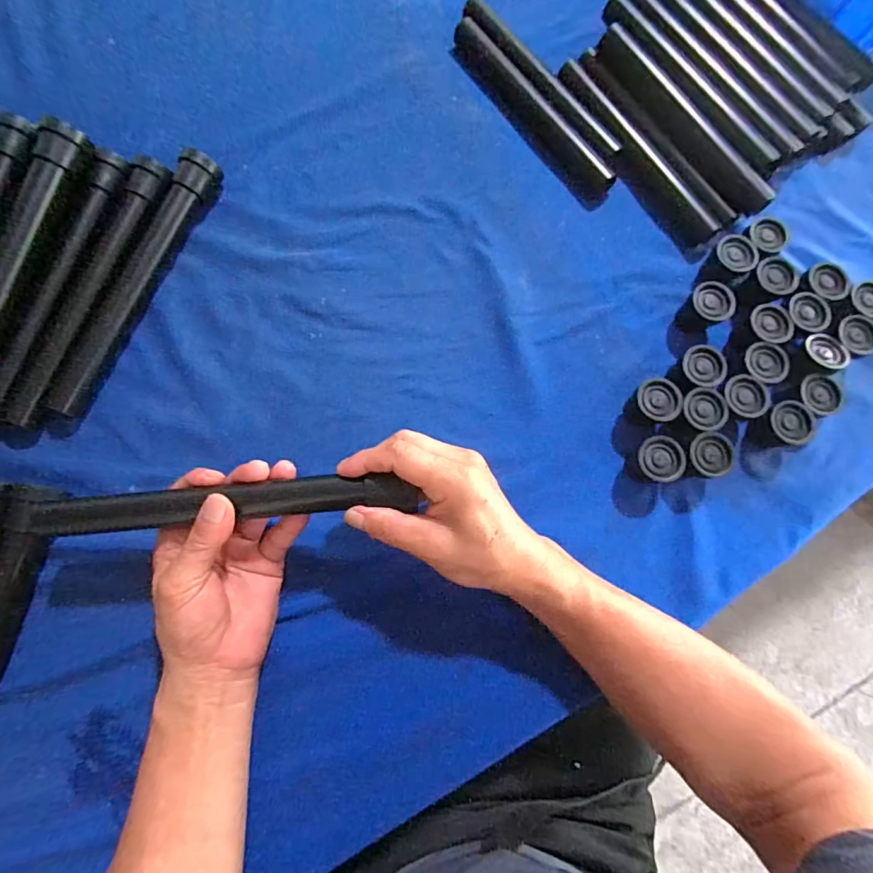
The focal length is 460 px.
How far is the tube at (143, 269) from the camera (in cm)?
38.7
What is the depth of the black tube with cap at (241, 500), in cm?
30.9
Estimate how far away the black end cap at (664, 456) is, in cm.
36.8
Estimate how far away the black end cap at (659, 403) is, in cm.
37.7
